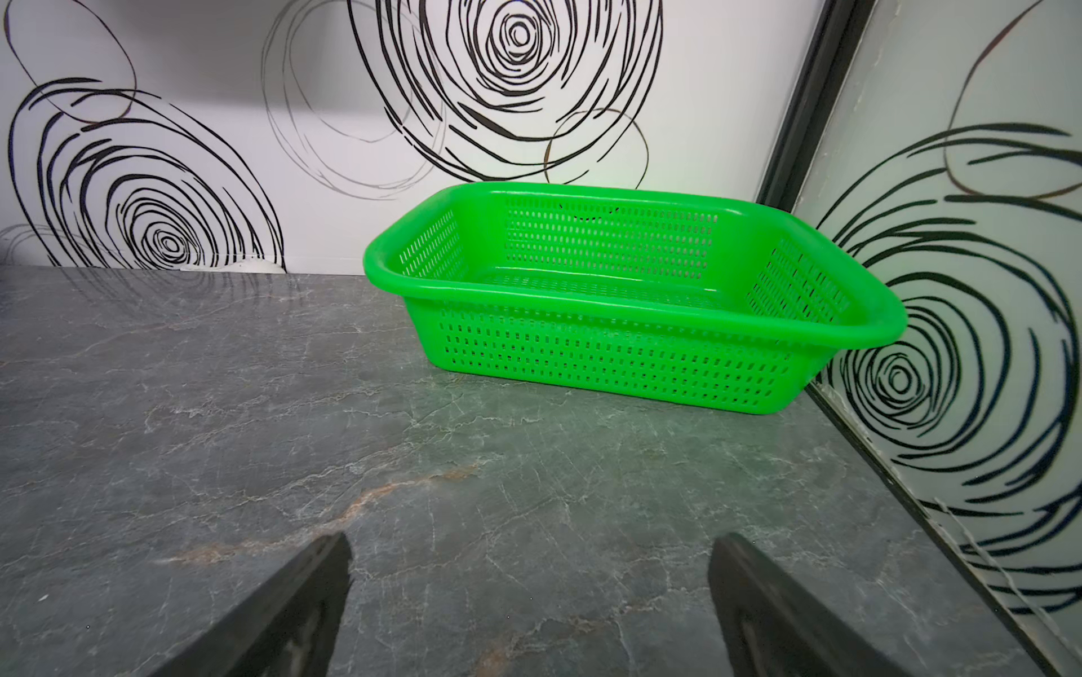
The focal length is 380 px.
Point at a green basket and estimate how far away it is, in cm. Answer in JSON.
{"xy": [615, 356], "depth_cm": 26.8}
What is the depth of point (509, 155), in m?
0.45
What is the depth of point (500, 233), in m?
0.46
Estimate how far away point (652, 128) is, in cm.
43.2
